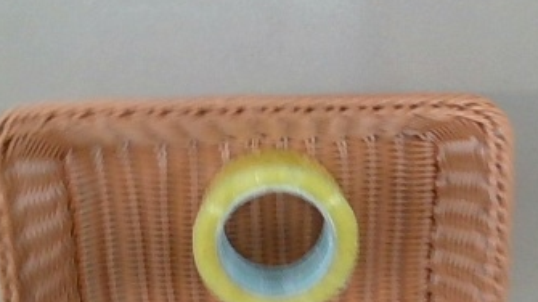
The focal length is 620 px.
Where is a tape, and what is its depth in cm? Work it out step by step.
Pixel: (256, 289)
Endpoints: (193, 234), (357, 234)
Span in the image = 357 - 193 = 164 px
True span ≈ 11.0 cm
Depth = focal length * true span / span in the image = 620 * 11.0 / 164 = 41.6 cm
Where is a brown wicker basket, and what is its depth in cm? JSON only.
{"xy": [95, 185], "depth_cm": 46.0}
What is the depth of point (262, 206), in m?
0.470
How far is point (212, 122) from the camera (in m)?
0.424
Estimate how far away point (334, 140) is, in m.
0.460
